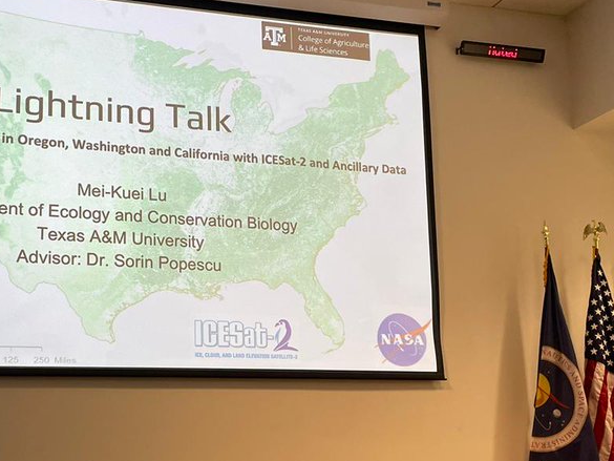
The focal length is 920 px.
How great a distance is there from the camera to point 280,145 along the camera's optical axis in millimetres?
4729

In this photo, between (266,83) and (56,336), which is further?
(266,83)

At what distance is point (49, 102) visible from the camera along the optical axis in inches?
170

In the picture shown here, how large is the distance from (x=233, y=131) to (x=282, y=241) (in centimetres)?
60

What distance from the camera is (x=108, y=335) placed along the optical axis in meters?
4.15

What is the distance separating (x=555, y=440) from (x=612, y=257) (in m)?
1.16

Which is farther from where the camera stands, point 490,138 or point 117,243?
point 490,138

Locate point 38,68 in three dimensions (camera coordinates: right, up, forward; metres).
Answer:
(-1.27, 0.77, 4.34)

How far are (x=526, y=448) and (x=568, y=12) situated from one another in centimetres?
253

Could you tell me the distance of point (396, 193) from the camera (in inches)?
193

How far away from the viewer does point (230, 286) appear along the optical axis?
4.43 m

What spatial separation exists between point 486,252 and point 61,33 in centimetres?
248

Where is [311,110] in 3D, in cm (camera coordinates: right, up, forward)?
(2, 61, 484)

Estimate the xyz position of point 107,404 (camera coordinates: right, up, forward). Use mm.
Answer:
(-913, -798, 4129)

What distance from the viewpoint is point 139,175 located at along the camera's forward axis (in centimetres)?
438

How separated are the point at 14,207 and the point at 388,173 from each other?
6.34ft

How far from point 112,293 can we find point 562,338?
7.72ft

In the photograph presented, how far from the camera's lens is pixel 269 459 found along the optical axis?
14.3 feet

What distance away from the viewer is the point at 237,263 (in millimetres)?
4472

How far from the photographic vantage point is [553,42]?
5599 mm
